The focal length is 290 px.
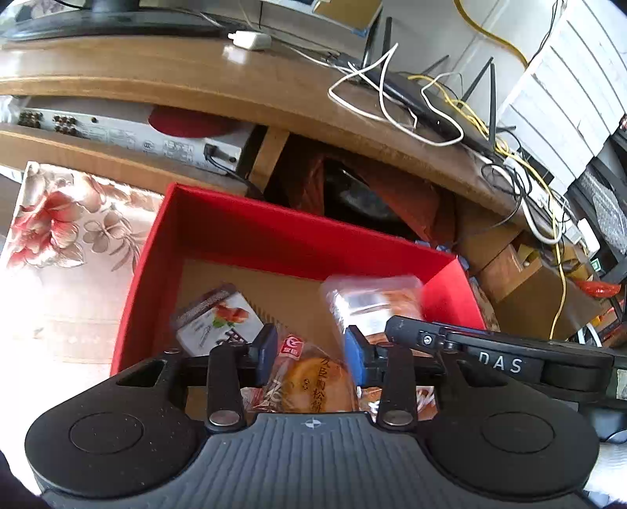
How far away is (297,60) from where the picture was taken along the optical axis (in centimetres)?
34.7

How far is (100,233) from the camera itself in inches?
8.37

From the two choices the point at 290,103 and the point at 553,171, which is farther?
the point at 553,171

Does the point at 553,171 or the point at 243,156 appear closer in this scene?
the point at 243,156

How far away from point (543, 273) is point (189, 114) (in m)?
0.53

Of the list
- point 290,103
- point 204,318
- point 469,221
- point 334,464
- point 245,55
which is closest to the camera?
point 334,464

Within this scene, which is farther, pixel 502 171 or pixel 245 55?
pixel 502 171

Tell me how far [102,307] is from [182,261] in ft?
0.26

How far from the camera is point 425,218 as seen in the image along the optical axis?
15.79 inches

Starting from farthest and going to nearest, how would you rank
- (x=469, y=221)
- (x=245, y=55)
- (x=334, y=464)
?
1. (x=469, y=221)
2. (x=245, y=55)
3. (x=334, y=464)

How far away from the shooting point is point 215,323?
196 millimetres

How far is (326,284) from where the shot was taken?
0.890 feet

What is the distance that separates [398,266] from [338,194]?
16.3cm

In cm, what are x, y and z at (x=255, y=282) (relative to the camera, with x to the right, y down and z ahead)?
(-5.0, 1.6, 25.3)

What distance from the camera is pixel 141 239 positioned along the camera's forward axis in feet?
0.75

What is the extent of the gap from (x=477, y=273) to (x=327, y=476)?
552mm

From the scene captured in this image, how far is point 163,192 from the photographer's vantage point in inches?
9.32

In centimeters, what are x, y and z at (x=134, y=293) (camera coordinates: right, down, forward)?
(-9.3, 1.5, 13.2)

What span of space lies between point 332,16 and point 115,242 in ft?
1.28

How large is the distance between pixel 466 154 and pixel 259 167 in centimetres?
29.3

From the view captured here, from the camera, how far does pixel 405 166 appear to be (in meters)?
0.25

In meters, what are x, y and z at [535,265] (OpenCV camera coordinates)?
(0.339, 0.003, 0.353)

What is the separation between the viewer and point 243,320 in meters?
0.21
